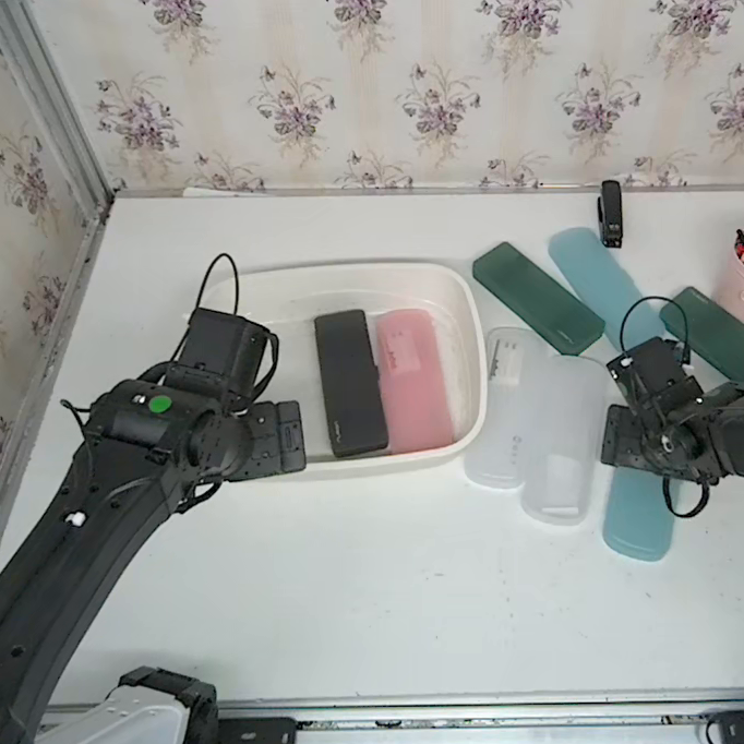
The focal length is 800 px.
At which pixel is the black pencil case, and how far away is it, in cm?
(355, 411), 96.4 cm
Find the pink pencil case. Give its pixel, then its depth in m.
(416, 395), 1.004 m
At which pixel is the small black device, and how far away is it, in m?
(611, 207), 1.169 m
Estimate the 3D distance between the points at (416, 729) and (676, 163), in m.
0.866
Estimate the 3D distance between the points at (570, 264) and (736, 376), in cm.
27.3
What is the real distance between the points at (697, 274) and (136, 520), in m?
0.852
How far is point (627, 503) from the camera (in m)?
0.903
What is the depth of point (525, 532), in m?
0.901
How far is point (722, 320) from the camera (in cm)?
106.8
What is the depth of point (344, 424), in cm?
94.6
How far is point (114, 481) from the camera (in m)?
0.501
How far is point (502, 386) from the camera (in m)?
1.008
